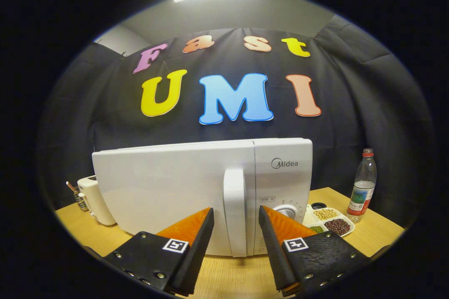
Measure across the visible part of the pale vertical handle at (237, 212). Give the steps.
Physical size ≈ 2.0 cm
Edge pixels: (224, 213), (245, 212)
Apparent size = √((245 − 224)² + (213 − 212)²) = 21 px
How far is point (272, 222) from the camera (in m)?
0.107
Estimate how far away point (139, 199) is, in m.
0.154
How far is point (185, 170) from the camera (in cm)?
14.5
